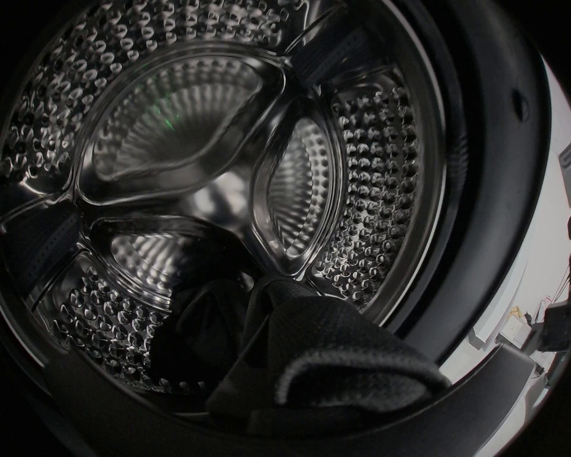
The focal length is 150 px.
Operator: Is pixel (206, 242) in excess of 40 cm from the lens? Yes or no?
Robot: No
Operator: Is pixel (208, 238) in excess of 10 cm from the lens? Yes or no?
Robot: Yes
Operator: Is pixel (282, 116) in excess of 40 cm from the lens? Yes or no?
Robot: No
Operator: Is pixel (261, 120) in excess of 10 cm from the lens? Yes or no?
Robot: Yes
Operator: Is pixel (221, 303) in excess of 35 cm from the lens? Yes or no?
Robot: No
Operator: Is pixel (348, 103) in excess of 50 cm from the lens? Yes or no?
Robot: No
